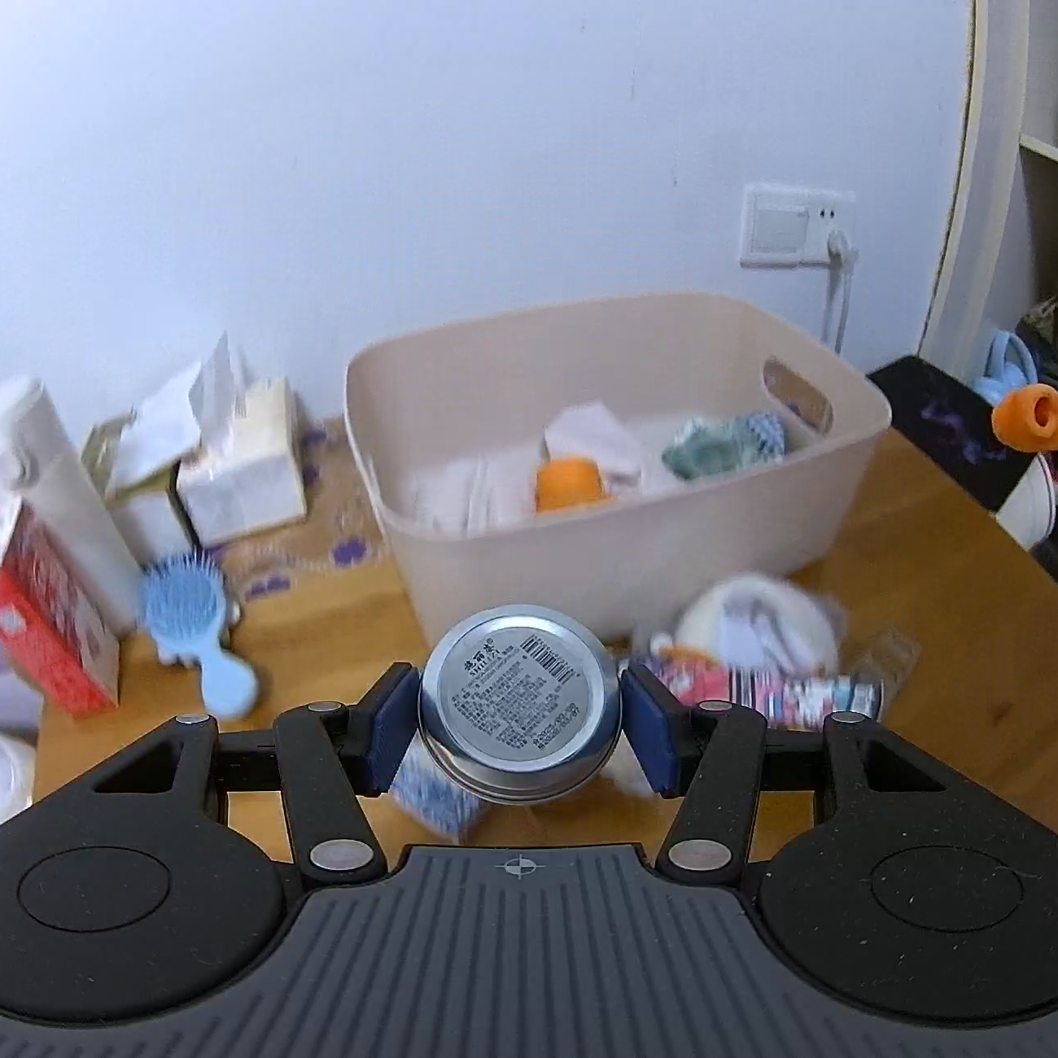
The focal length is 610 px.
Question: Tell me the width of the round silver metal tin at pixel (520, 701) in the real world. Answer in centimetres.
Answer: 4.3 centimetres.

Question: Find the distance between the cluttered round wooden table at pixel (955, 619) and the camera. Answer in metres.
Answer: 0.329 metres.

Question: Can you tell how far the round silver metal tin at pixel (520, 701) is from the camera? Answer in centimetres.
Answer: 12.5 centimetres.

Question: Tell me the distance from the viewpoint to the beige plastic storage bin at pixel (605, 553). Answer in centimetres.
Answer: 26.1 centimetres.

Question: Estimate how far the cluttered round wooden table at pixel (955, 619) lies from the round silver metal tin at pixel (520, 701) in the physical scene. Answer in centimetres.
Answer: 35.9 centimetres.

